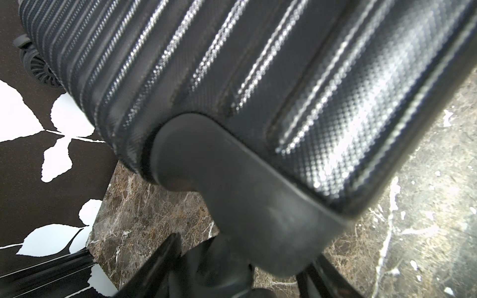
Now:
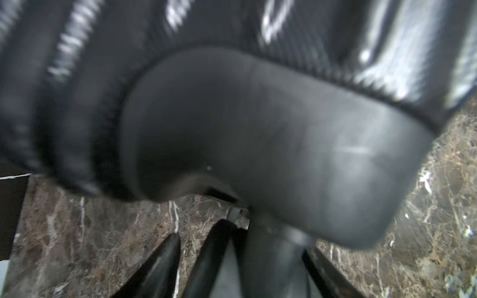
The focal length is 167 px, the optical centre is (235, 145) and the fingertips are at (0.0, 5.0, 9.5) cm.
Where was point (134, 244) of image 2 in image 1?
[180, 218]
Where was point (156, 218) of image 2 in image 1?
[200, 202]
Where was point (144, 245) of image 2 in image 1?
[187, 221]
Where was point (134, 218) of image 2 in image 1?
[184, 196]
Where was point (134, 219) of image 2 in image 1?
[184, 197]
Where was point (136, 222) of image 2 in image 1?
[184, 200]
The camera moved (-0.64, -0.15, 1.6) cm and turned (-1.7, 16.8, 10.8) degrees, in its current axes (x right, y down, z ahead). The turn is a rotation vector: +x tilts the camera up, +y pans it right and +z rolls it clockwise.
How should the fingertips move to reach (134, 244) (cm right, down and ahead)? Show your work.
Same point in image 1: (180, 218)
Lens distortion: small
Without the rotation = (180, 218) rotated by (1.7, -16.8, -10.8) degrees = (137, 237)
Disparity in y = 237 - 244 = -7 px, too small to triangulate
Depth by eye: about 27.1 cm
Right of the camera: about -16.3 cm
Down from the camera: about 15.2 cm
From the fingertips = (right, down, depth) - fingertips = (-16.3, 15.2, 27.1) - (0.0, 5.0, 9.5) = (-16.3, 10.2, 17.6) cm
Between the fingers? no
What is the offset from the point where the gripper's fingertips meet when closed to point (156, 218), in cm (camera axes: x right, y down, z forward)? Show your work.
Same point in image 1: (200, 202)
Lens distortion: small
Without the rotation = (200, 202) rotated by (1.7, -16.8, -10.8) degrees = (157, 213)
Disparity in y = 213 - 218 = -5 px, too small to triangulate
Depth by eye: about 26.8 cm
Right of the camera: about -12.6 cm
Down from the camera: about 11.1 cm
From the fingertips = (right, down, depth) - fingertips = (-12.6, 11.1, 26.8) - (0.0, 5.0, 9.5) = (-12.6, 6.1, 17.3) cm
Between the fingers? no
